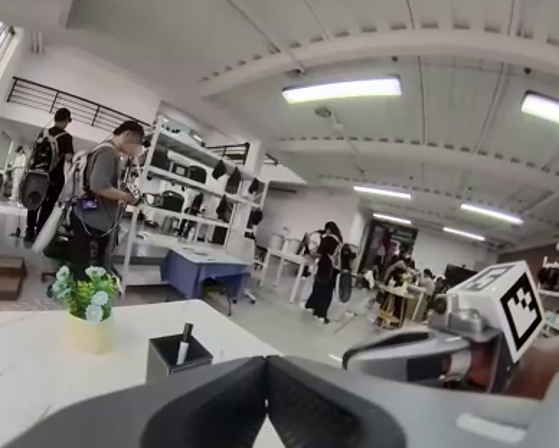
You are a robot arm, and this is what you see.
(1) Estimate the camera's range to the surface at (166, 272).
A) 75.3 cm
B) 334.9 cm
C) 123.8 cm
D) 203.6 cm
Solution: D
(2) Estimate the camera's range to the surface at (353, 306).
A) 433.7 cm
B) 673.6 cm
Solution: A
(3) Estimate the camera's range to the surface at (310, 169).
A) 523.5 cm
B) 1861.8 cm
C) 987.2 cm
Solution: A
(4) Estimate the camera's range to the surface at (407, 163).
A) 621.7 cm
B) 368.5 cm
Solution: B
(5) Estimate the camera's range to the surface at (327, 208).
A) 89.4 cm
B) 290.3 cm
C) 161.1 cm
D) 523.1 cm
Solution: D
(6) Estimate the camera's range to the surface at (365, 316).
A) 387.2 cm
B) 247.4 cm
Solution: A
